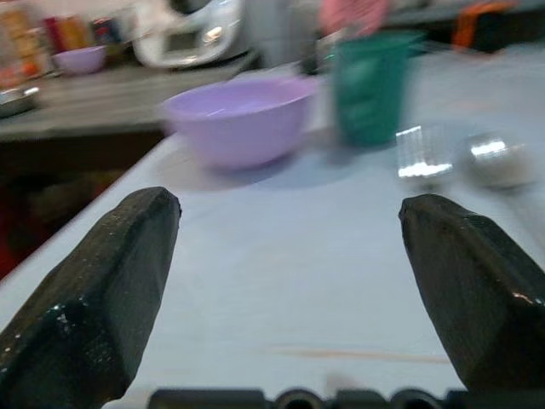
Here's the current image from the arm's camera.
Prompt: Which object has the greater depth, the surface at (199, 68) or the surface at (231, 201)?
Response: surface at (199, 68)

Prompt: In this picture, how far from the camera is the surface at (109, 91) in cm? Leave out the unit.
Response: 76.1

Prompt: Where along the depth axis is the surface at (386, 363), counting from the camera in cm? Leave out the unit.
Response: 14.0

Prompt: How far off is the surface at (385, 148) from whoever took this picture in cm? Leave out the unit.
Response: 31.6

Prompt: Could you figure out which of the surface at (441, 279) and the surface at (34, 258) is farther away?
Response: surface at (34, 258)

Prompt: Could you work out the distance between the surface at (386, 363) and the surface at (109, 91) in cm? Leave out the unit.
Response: 80.0

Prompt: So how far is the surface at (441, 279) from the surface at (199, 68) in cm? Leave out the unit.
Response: 88.2

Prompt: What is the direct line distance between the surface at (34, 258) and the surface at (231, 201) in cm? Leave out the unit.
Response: 14.0

